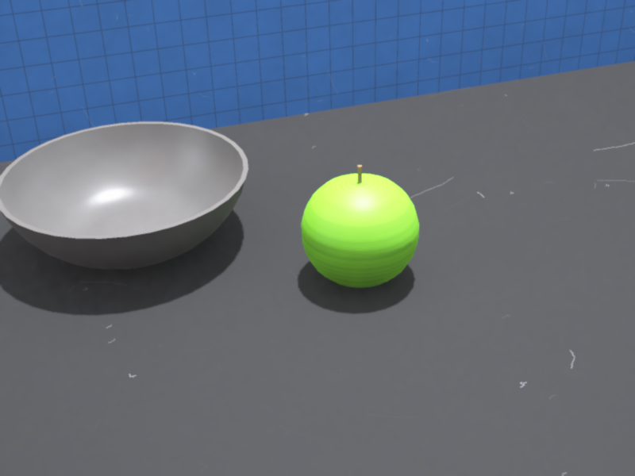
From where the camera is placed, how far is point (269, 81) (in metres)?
0.935

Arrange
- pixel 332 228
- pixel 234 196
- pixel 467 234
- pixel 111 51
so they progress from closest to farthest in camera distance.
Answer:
pixel 332 228
pixel 234 196
pixel 467 234
pixel 111 51

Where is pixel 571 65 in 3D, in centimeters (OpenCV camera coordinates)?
(29.2, -19.9, 104.5)

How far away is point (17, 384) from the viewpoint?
1.498 ft

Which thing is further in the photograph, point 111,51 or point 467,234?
point 111,51

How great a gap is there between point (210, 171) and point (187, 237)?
0.317 ft

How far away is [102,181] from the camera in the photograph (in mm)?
607

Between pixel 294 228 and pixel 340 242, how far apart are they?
0.323 feet

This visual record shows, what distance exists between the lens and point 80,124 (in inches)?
35.19

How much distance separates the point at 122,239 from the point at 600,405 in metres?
0.259

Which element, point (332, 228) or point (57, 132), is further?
point (57, 132)

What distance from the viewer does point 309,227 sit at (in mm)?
498

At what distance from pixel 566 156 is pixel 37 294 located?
377 millimetres

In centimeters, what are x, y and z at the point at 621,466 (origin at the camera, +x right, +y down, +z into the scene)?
(13.4, 10.1, 39.8)

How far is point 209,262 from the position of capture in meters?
0.548

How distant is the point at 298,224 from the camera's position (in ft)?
1.915

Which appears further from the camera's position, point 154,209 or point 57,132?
point 57,132

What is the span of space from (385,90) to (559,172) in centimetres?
38.0

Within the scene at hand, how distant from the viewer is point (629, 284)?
0.516 m

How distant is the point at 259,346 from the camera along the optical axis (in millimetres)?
477

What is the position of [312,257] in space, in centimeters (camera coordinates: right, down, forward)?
(-0.3, 1.1, 50.4)

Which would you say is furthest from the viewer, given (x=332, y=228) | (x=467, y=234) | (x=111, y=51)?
(x=111, y=51)

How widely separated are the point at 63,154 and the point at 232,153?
0.114m
